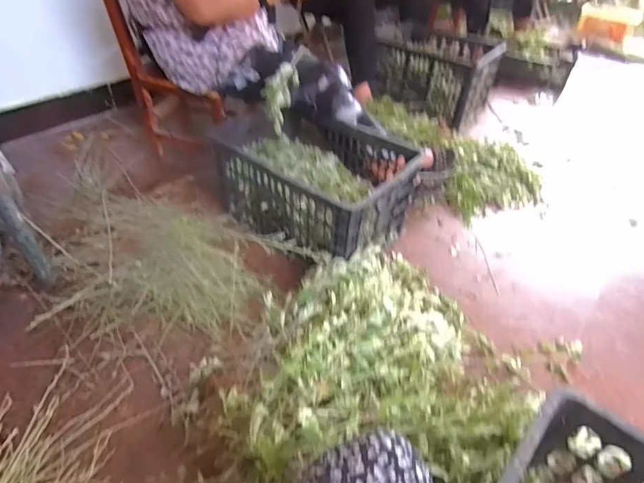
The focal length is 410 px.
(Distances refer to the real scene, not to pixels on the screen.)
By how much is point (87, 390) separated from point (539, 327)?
39.68 inches

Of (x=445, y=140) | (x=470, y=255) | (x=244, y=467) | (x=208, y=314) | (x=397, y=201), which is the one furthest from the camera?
(x=445, y=140)

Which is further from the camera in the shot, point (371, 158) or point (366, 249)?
point (371, 158)

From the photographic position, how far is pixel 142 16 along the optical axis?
1.079 metres

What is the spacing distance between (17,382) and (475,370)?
95.4 cm

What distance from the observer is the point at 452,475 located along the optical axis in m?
0.647

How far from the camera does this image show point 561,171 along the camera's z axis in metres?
1.550

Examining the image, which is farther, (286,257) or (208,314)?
(286,257)

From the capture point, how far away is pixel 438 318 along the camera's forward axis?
3.112 ft

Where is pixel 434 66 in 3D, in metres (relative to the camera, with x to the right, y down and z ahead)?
(0.456, -0.706, 1.657)

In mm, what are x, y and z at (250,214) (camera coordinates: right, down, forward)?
(-203, -77, 1143)

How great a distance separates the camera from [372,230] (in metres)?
1.009

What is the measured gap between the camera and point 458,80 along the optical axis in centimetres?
162.6

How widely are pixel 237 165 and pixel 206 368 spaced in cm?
53.5

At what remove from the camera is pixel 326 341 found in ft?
2.449

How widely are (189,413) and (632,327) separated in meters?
1.025

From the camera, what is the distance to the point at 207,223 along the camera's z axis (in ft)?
3.493

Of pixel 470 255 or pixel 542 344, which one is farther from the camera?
pixel 470 255

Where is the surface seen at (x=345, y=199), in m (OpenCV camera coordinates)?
(0.065, -0.115, 1.118)

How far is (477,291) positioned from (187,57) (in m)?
0.994

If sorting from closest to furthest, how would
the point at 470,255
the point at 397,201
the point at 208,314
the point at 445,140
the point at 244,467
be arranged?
1. the point at 244,467
2. the point at 208,314
3. the point at 397,201
4. the point at 470,255
5. the point at 445,140

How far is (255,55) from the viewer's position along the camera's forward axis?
1.095 m

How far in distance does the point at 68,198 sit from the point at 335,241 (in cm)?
86.8
